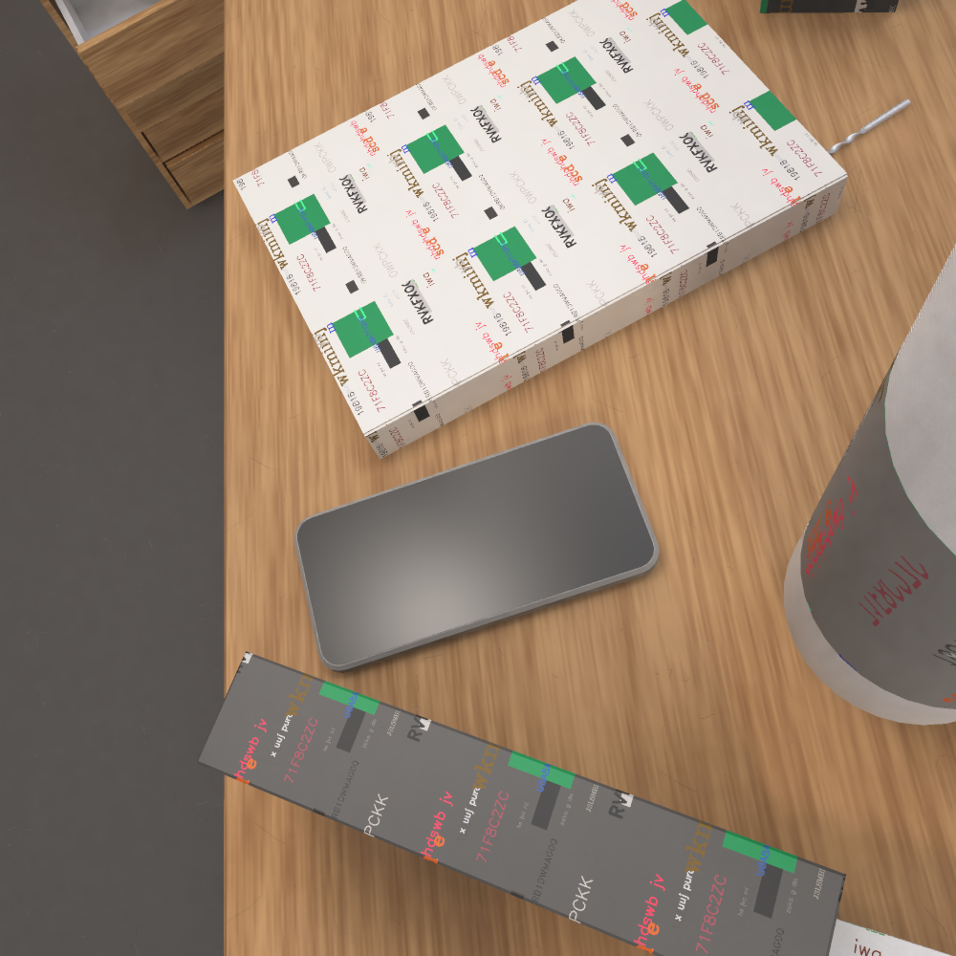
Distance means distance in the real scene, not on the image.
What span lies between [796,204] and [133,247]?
129.9 centimetres

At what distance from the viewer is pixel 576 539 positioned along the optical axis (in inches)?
14.14

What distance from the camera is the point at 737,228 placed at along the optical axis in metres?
0.381

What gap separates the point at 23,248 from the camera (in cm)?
149.2

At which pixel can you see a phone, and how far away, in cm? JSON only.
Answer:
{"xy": [472, 547], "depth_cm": 36.5}

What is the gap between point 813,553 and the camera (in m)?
0.287

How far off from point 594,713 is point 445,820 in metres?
0.104

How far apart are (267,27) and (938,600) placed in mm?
468

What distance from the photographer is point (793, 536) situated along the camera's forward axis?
0.354 meters

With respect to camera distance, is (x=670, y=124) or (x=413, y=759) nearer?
(x=413, y=759)

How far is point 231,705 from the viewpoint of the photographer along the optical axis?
0.275 meters

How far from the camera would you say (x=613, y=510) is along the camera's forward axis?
0.361 metres

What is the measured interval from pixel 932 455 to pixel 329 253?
29.6cm

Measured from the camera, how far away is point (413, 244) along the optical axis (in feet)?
1.330

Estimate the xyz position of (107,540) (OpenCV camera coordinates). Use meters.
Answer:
(-0.516, 0.087, 1.261)

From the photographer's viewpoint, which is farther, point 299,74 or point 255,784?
point 299,74

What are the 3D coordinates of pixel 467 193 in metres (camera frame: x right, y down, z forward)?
(-0.005, -0.129, 0.411)

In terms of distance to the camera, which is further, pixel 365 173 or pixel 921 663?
pixel 365 173

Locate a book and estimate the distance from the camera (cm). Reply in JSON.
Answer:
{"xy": [531, 206], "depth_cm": 40.3}
